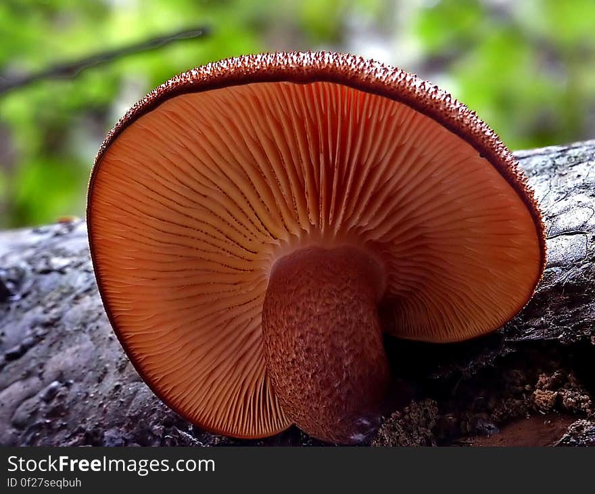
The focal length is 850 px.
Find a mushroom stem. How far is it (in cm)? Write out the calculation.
Pixel: (327, 341)
Edge pixels: (318, 248), (337, 441)
Apparent size = √((337 − 318)² + (441 − 248)²) = 194 px
Real size ≈ 3.0 cm
Depth = focal length × real size / apparent size = 850 × 3.0 / 194 = 13.1 cm
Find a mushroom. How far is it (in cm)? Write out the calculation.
Pixel: (303, 238)
Edge pixels: (97, 268), (533, 201)
Apparent size = √((533 − 97)² + (268 − 201)²) = 441 px
Real size ≈ 6.8 cm
Depth = focal length × real size / apparent size = 850 × 6.8 / 441 = 13.1 cm
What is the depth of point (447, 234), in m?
0.133
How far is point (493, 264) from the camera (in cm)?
13.1
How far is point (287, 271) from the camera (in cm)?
13.6
